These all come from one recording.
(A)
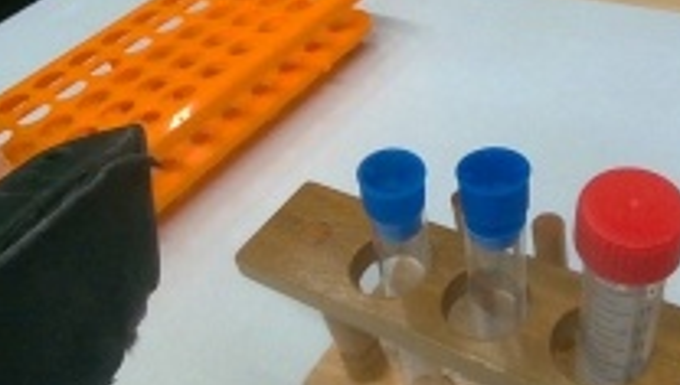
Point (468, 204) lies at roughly 0.154 m from the camera.
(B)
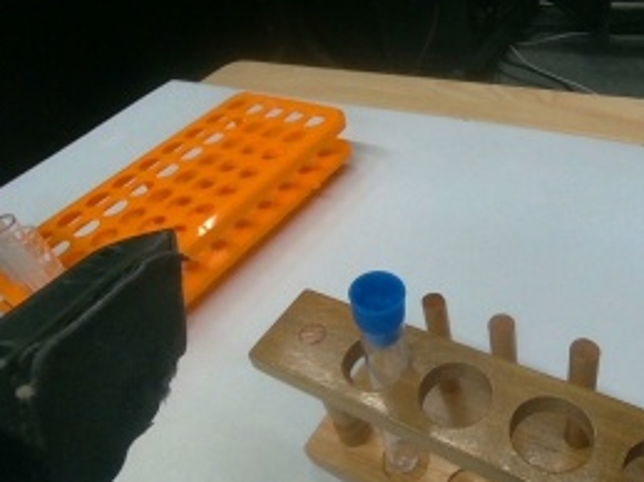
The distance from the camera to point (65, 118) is 1.239 m.
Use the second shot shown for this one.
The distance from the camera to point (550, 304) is 0.278 m.
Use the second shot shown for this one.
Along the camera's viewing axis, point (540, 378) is 0.157 m out.
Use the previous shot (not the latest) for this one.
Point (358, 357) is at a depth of 0.245 m.
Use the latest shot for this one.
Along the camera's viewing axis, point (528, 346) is 0.264 m out.
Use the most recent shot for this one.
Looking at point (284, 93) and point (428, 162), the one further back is point (284, 93).
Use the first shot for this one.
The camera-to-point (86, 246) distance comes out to 0.075 m.
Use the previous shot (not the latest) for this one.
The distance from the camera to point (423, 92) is 0.390 m.
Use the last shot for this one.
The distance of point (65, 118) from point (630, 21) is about 1.839 m.
